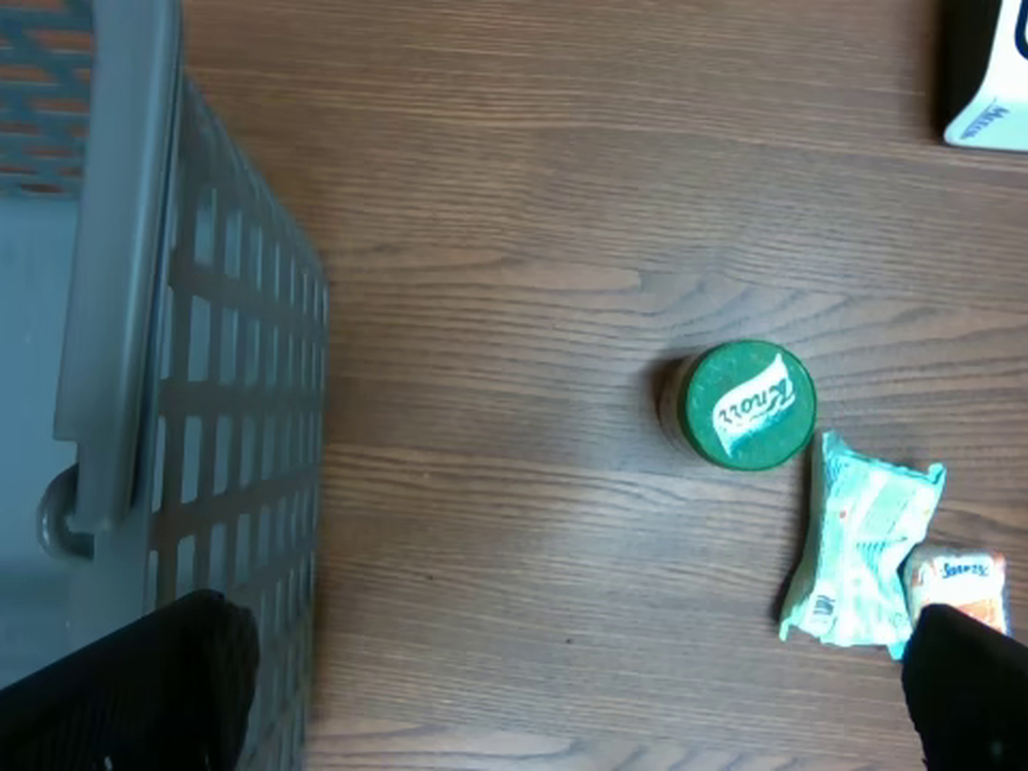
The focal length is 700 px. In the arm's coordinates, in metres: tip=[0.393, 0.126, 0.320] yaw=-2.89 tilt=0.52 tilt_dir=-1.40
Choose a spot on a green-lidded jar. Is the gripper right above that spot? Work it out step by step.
Green-lidded jar: at (737, 399)
Spot straight below the gripper: (545, 476)
Gap right in the picture ~ 0.091 m
Gap up in the picture ~ 0.043 m
Picture right, in the arm's axes = (cos(yaw), sin(yaw)) = (cos(-2.89), sin(-2.89)) = (-0.969, -0.249)
Picture up, in the arm's axes = (-sin(yaw), cos(yaw)) = (0.249, -0.969)
Move = gap right * picture right + gap up * picture up = 0.091 * (-0.969, -0.249) + 0.043 * (0.249, -0.969) = (-0.077, -0.064) m
New position = tip + move = (0.393, 0.126) + (-0.077, -0.064) = (0.316, 0.062) m
Distance to move = sqrt((-0.077)**2 + (-0.064)**2) = 0.100 m
Lined up (within 0.02 m)? 0.100 >= 0.02, so no
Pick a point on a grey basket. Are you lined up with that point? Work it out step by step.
Grey basket: at (106, 288)
Spot straight below the gripper: (545, 476)
Gap right in the picture ~ -0.097 m
Gap up in the picture ~ 0.057 m
Picture right, in the arm's axes = (cos(yaw), sin(yaw)) = (cos(-2.89), sin(-2.89)) = (-0.969, -0.249)
Picture up, in the arm's axes = (-sin(yaw), cos(yaw)) = (0.249, -0.969)
Move = gap right * picture right + gap up * picture up = -0.097 * (-0.969, -0.249) + 0.057 * (0.249, -0.969) = (0.108, -0.031) m
New position = tip + move = (0.393, 0.126) + (0.108, -0.031) = (0.501, 0.095) m
Distance to move = sqrt(0.108**2 + (-0.031)**2) = 0.112 m
Lined up (within 0.02 m)? 0.112 >= 0.02, so no
